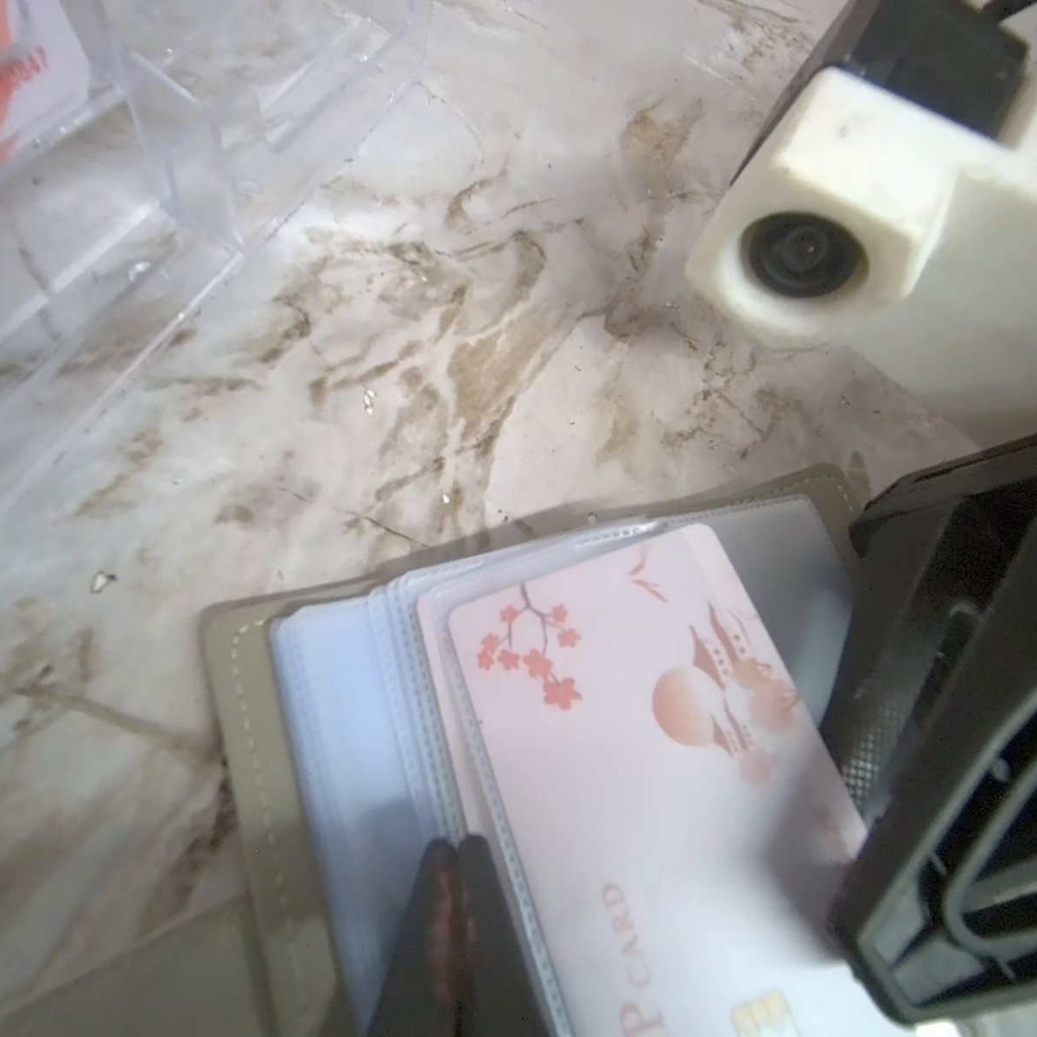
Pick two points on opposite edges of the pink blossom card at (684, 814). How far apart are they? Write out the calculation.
Actual size ≈ 5.5 cm
Edge pixels: (521, 872), (832, 763)
Size in pixels = √((832 - 521)² + (872 - 763)²) = 330 px
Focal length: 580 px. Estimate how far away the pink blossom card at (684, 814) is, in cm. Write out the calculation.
Distance from the camera = focal length · actual size / size in pixels = 580 · 5.5 / 330 = 9.7 cm
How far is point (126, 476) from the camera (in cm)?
10.9
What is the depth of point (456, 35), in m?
0.188
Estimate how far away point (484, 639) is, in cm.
10.4
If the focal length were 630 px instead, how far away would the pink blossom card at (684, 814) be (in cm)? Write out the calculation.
Distance from the camera = focal length · actual size / size in pixels = 630 · 5.5 / 330 = 10.5 cm
